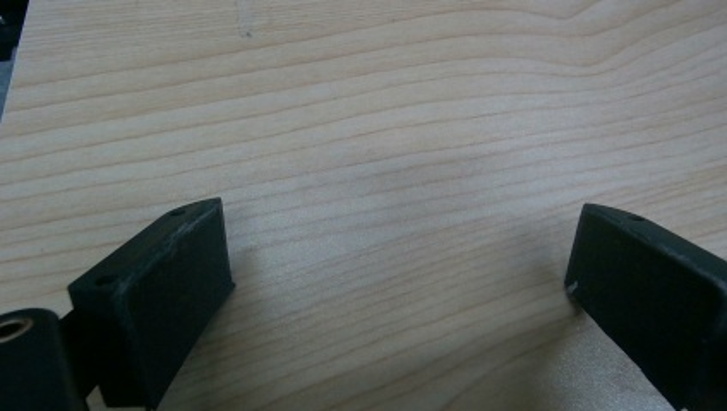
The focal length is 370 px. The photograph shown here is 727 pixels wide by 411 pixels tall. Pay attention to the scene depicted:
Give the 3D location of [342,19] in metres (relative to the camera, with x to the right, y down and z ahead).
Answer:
(-0.009, -0.074, 0.148)

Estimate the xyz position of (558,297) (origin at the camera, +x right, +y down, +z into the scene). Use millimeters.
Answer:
(53, 25, 101)

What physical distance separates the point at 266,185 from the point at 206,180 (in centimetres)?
1.9

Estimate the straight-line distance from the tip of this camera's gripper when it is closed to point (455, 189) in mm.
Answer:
23

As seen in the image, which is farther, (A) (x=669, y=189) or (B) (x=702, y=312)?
(A) (x=669, y=189)

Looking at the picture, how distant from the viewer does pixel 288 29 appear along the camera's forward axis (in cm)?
14.5

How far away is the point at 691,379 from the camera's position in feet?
0.208

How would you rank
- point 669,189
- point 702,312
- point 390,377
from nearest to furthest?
point 702,312 → point 390,377 → point 669,189

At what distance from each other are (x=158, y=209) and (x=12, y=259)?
0.041 m

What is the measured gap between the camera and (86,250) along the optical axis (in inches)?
4.21

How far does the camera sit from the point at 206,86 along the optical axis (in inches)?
5.25

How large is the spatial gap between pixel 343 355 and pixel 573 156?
0.094 m

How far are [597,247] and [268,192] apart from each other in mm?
89

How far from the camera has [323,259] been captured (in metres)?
0.106

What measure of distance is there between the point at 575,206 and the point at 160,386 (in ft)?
0.378

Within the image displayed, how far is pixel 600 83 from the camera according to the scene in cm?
13.3

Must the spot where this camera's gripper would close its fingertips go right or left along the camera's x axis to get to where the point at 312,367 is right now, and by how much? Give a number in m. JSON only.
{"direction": "left", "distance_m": 0.022}

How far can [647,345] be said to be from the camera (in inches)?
2.80

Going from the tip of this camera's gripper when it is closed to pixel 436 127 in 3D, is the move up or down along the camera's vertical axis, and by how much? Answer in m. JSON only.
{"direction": "up", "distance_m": 0.034}

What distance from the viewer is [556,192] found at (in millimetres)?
114

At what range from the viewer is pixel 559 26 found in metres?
0.146

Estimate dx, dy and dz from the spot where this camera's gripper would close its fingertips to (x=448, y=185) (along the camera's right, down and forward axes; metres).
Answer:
(0.017, -0.014, 0.002)

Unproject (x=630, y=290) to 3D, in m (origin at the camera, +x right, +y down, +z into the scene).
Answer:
(0.054, 0.017, 0.074)

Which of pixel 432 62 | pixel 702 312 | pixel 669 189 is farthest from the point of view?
pixel 432 62

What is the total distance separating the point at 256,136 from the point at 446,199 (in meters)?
0.066

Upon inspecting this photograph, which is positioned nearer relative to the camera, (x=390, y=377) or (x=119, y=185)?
(x=390, y=377)

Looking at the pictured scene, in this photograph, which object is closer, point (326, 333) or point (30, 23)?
point (326, 333)
